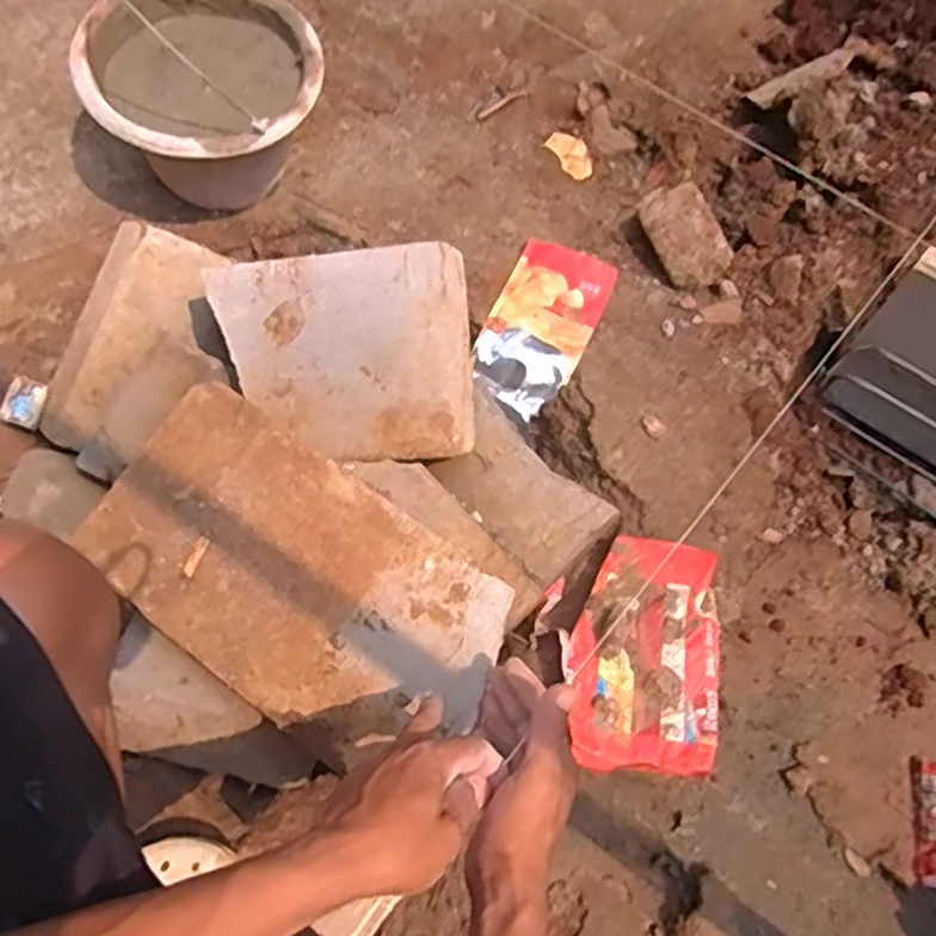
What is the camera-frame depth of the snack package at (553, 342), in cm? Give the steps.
Edge pixels: (582, 251), (503, 408)
True size across the line of sight ~ 20.8 cm
Size in the image = sqrt((582 - 503)**2 + (408 - 251)**2) = 176 px
Focal length ~ 770 px
Distance = focal length * true size / size in the image = 770 * 20.8 / 176 = 91.0 cm
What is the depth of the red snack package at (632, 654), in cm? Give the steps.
Edge pixels: (649, 538), (643, 771)
True size across the line of sight ~ 22.7 cm
Size in the image = sqrt((649 - 643)**2 + (771 - 538)**2) = 233 px
Distance = focal length * true size / size in the image = 770 * 22.7 / 233 = 75.0 cm
